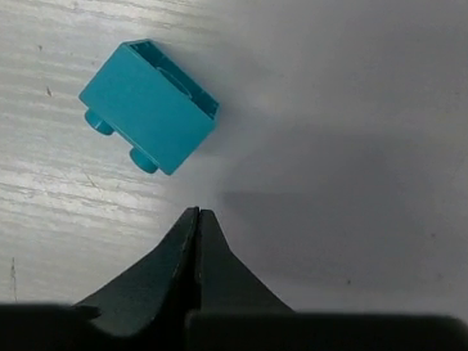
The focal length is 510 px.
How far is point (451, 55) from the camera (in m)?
0.148
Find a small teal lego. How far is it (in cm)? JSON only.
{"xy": [140, 97], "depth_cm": 13.0}
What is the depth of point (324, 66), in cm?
15.0
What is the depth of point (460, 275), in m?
0.165
